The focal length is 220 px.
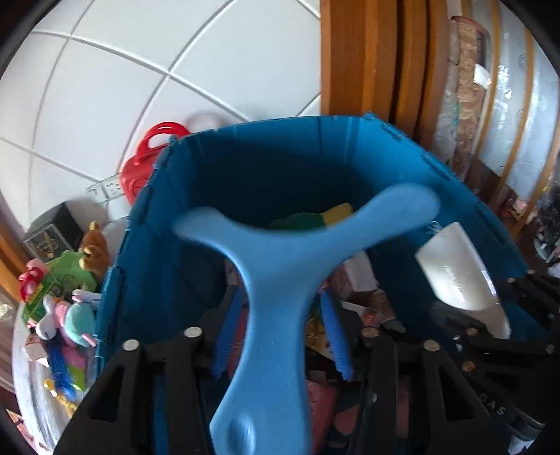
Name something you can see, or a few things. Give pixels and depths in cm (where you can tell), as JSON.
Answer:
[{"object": "deep blue bin", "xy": [266, 126], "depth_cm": 35.8}, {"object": "red basket", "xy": [154, 158]}, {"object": "light-blue three-armed plastic toy", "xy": [277, 266]}, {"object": "dark box", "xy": [53, 231]}, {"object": "tube", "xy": [455, 270], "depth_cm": 10.3}]

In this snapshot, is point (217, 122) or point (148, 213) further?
point (217, 122)

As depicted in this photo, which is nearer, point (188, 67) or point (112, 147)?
point (188, 67)

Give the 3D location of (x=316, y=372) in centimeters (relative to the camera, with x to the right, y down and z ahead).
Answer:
(5.0, 18.1, 24.2)

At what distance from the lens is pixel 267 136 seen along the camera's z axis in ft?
1.219

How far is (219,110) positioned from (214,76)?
0.358 ft

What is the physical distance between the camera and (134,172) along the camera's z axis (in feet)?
1.398

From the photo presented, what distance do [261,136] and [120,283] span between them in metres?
0.338

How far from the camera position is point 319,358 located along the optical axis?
0.854ft

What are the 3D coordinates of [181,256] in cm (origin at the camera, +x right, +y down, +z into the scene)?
(-12.5, 2.6, 25.6)

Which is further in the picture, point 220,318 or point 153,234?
point 153,234

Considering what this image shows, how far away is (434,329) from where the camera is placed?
24.2 cm

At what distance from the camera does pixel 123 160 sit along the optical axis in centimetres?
51.9

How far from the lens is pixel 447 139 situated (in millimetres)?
595

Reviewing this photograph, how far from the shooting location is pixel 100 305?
0.108m

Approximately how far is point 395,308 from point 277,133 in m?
0.396

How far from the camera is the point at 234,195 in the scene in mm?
444

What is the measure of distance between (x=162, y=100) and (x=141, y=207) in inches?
18.55
